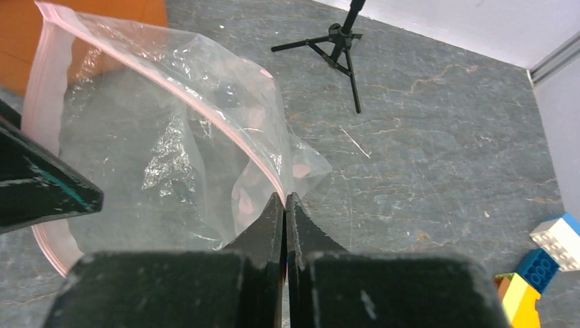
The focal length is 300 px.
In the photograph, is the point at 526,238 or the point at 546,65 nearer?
the point at 526,238

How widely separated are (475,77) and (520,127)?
127 mm

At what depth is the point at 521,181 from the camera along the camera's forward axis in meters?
0.49

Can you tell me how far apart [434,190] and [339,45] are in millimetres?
273

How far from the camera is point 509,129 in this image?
1.784 ft

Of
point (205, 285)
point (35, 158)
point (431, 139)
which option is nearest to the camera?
point (205, 285)

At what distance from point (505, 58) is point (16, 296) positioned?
2.943 feet

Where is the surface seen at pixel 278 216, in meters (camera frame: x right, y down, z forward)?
(-0.004, 0.019, 0.108)

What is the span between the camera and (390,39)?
23.31 inches

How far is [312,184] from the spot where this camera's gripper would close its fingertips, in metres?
0.27

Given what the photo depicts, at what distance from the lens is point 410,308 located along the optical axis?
0.098 feet

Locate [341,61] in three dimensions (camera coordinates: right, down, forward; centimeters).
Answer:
(9.6, -18.7, 53.4)

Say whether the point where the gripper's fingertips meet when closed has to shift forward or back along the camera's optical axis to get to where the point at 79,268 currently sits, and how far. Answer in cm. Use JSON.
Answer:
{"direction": "back", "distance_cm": 11.6}

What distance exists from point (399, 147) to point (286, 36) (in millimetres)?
283

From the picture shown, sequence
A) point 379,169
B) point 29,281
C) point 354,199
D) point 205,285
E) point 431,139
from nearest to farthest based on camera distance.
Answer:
point 205,285, point 29,281, point 354,199, point 379,169, point 431,139

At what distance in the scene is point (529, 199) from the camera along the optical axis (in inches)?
18.95

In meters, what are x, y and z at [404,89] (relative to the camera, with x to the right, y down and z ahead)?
(0.211, -0.138, 0.536)

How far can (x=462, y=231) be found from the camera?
0.43m

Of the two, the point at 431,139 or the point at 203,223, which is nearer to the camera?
the point at 203,223

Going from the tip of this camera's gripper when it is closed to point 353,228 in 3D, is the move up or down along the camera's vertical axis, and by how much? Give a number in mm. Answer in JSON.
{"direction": "down", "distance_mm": 70}

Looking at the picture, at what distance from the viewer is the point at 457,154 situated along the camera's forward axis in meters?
0.49

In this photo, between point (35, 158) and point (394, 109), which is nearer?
point (35, 158)

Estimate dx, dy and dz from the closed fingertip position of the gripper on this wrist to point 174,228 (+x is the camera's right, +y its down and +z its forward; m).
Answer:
(-0.090, 0.034, 0.086)

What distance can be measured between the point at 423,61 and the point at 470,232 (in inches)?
13.38

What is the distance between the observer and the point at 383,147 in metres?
0.47

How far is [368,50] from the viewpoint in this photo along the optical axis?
1.848 feet

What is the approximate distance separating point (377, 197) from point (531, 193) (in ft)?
0.93
